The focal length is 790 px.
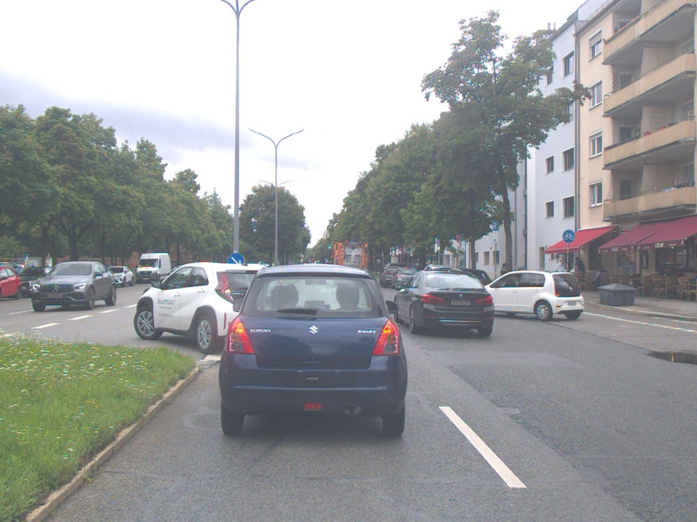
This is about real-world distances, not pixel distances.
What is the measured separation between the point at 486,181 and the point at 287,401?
29690 millimetres

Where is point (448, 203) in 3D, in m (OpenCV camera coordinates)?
(5.18, -2.85, 40.68)

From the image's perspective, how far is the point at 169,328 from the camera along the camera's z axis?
47.6 ft

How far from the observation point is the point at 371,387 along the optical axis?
6.62m

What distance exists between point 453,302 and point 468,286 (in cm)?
84

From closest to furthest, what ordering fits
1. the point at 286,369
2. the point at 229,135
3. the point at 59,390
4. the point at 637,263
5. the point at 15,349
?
the point at 286,369 → the point at 59,390 → the point at 15,349 → the point at 229,135 → the point at 637,263

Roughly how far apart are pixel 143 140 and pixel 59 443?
7627cm

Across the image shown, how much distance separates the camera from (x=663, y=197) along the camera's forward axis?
3614 centimetres

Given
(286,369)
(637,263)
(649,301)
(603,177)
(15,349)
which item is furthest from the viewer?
(603,177)

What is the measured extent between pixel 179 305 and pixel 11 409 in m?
7.37

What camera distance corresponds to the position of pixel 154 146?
78561mm

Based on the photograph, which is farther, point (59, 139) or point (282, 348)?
point (59, 139)

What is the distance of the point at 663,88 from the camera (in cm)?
3622

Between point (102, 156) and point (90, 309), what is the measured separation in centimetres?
3201

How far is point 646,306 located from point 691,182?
11.4 m

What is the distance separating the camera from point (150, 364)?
944 centimetres

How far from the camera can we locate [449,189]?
4019 cm

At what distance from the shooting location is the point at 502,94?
1384 inches

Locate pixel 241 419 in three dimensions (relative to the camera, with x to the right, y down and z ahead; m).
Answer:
(-0.91, 1.28, 6.67)

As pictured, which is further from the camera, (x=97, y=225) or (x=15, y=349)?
(x=97, y=225)

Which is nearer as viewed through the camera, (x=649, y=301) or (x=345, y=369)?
(x=345, y=369)

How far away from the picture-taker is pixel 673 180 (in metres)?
38.6

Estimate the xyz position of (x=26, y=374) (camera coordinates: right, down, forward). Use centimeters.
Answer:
(-339, 114, 823)
